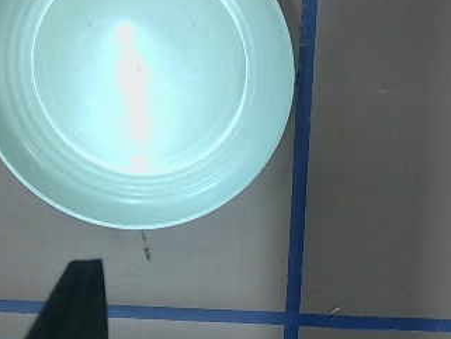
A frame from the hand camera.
forward reach from the fingertips to the pale mint-green plate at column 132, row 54 ... 10.4 in.
Vertical direction from the gripper axis to the pale mint-green plate in wrist view ... Up.
left or right from the fingertips to the pale mint-green plate ... Left.
